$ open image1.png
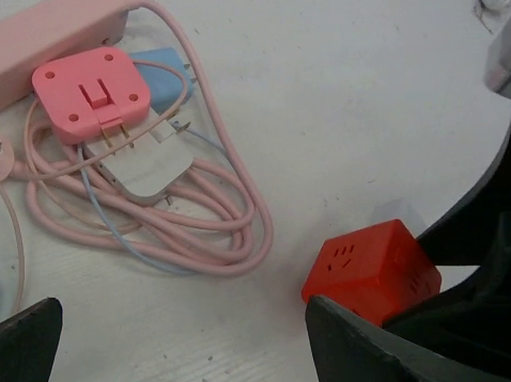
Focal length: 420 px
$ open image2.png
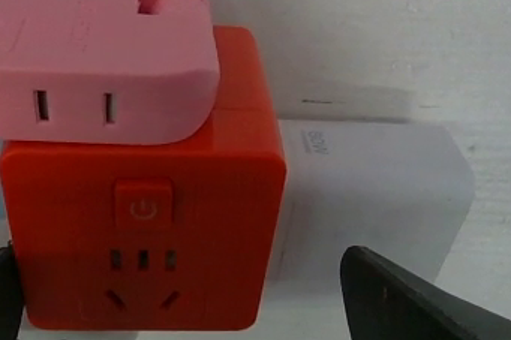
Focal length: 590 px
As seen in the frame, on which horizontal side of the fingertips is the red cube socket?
left
